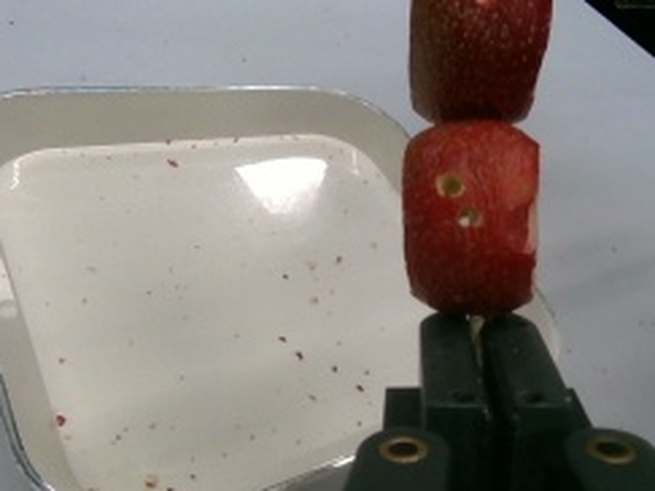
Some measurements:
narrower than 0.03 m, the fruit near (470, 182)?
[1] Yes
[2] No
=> [1]
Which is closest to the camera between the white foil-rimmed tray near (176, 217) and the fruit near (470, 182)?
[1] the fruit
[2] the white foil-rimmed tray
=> [1]
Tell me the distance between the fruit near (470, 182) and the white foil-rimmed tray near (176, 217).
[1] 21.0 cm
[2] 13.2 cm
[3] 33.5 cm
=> [2]
